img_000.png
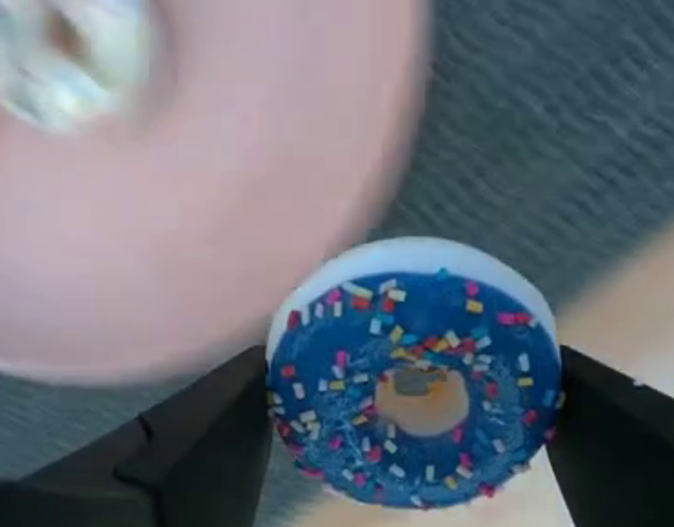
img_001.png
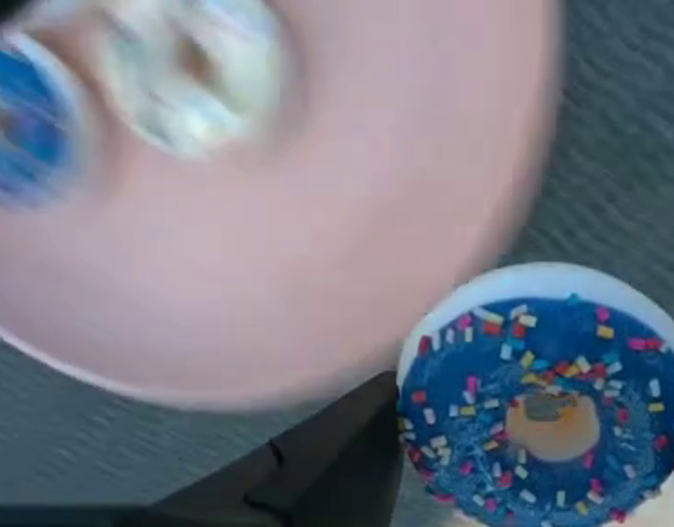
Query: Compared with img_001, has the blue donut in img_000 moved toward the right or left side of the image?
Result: Left
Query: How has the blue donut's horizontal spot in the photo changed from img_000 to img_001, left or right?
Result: Right
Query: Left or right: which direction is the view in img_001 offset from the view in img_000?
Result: Left
